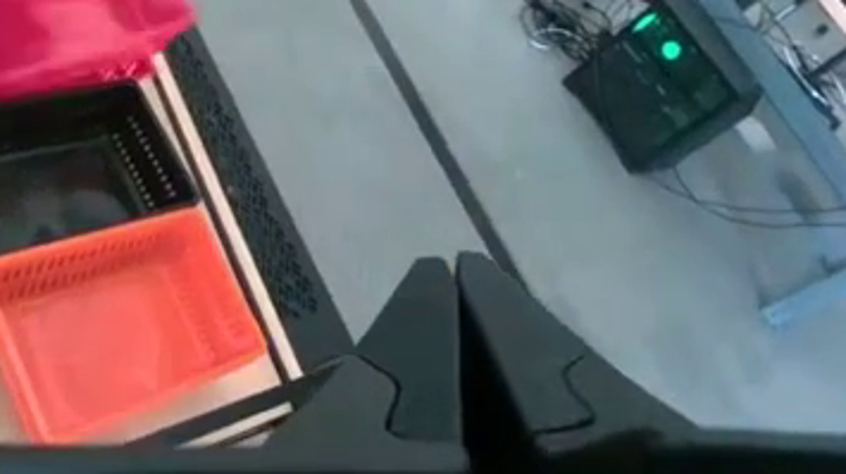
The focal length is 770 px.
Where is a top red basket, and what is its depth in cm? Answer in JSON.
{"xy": [65, 27], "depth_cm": 57.7}
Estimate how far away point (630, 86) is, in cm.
284.0
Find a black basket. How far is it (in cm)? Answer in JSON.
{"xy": [56, 165], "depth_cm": 57.3}
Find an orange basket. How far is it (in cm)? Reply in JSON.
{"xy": [113, 308], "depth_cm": 52.9}
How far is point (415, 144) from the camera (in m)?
2.280
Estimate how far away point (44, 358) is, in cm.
49.0
